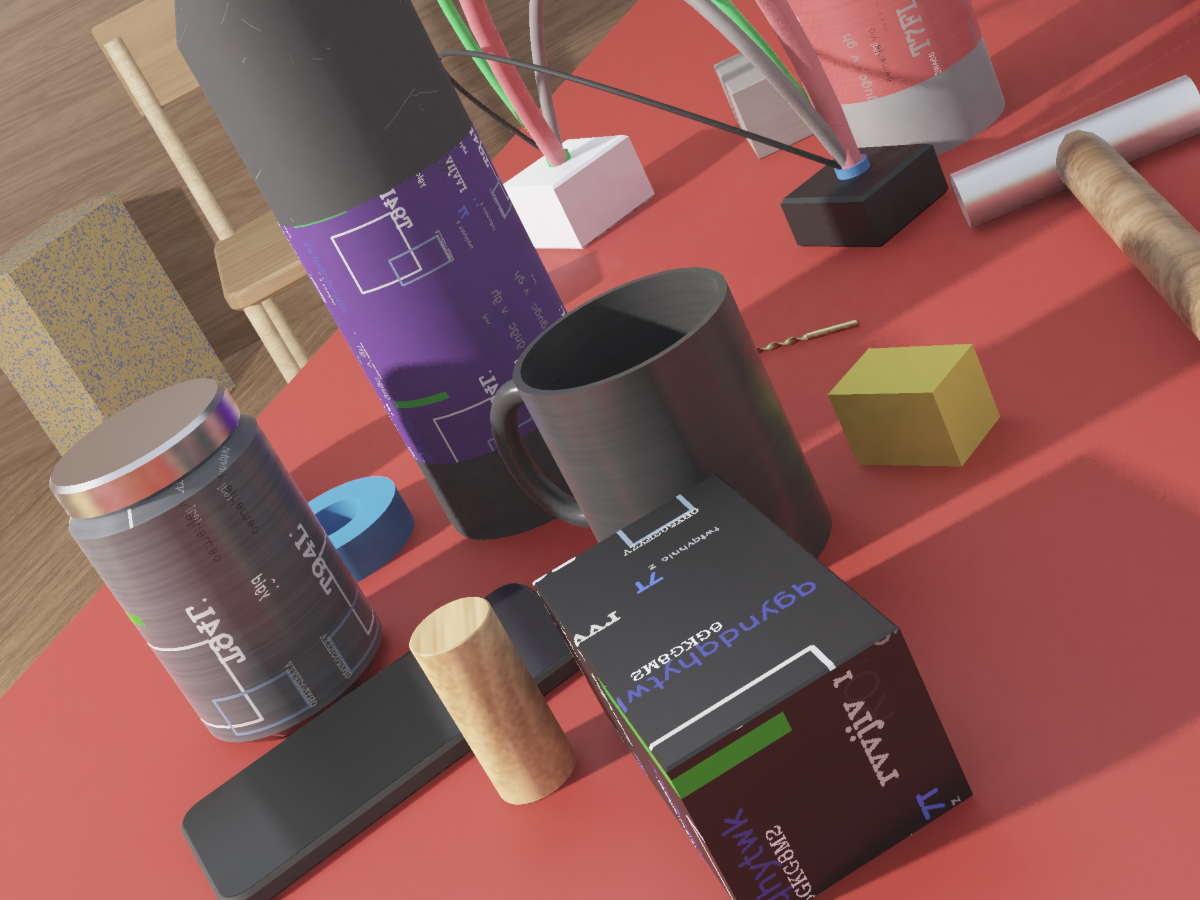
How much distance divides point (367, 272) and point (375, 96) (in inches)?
2.67

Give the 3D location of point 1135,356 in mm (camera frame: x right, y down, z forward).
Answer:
(194, -34, 569)

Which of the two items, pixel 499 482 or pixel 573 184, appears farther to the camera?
pixel 573 184

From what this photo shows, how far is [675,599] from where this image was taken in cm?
44.8

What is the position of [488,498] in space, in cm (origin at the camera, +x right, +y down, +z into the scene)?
(-4.7, 2.0, 65.6)

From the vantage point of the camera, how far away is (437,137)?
1.975 feet

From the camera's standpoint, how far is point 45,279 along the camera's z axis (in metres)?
3.109

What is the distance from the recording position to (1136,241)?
1.958 feet

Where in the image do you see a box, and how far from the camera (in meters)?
(755, 693), 0.394 meters

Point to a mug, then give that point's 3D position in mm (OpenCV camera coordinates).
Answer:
(656, 410), at (18, -13, 504)

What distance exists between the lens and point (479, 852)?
0.489 m

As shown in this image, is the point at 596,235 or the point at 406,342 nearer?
the point at 406,342

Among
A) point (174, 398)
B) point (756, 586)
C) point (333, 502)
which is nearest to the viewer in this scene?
point (756, 586)

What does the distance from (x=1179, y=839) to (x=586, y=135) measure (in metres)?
0.867

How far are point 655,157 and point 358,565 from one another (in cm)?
45.2

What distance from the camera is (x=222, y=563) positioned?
0.567 meters

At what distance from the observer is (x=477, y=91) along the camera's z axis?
12.188 feet

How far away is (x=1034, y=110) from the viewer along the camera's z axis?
0.816 m

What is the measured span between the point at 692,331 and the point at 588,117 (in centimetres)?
73.8
